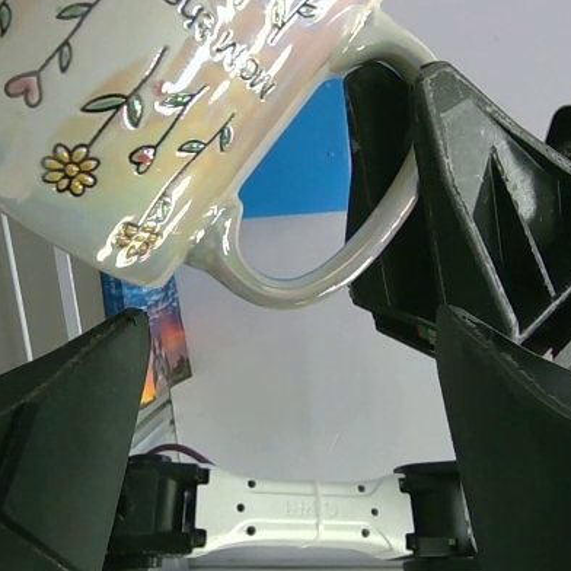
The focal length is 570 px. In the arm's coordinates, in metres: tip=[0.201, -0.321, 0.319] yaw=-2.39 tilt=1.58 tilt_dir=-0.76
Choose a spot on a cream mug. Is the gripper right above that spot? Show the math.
Cream mug: pixel (111, 63)
Where the gripper would land: left of the picture
Gap right in the picture ≈ -0.071 m (measured parallel to the ground, though from here the point appears right of the landing spot)
Gap up in the picture ≈ 0.015 m
Picture right, in the arm's axes = (cos(yaw), sin(yaw)) = (cos(-2.39), sin(-2.39)) = (-0.731, -0.683)
Picture up, in the arm's axes = (-sin(yaw), cos(yaw)) = (0.683, -0.731)
Move = gap right × picture right + gap up × picture up = -0.071 × (-0.731, -0.683) + 0.015 × (0.683, -0.731) = (0.062, 0.038) m
Target = tip + move = (0.201, -0.321) + (0.062, 0.038) = (0.263, -0.283) m
Length of the move = √(0.062² + 0.038²) = 0.073 m
Lined up (within 0.02 m)? 0.073 ≥ 0.02, so no
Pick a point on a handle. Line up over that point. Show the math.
Handle: pixel (383, 41)
Where the gripper would land: left of the picture
Gap right in the picture ≈ -0.044 m (measured parallel to the ground, though from here the point appears right of the landing spot)
Gap up in the picture ≈ 0.054 m
Picture right, in the arm's axes = (cos(yaw), sin(yaw)) = (cos(-2.39), sin(-2.39)) = (-0.731, -0.683)
Picture up, in the arm's axes = (-sin(yaw), cos(yaw)) = (0.683, -0.731)
Move = gap right × picture right + gap up × picture up = -0.044 × (-0.731, -0.683) + 0.054 × (0.683, -0.731) = (0.069, -0.009) m
Target = tip + move = (0.201, -0.321) + (0.069, -0.009) = (0.270, -0.330) m
Length of the move = √(0.069² + (-0.009)²) = 0.070 m
Lined up already (within 0.02 m)? 0.070 ≥ 0.02, so no
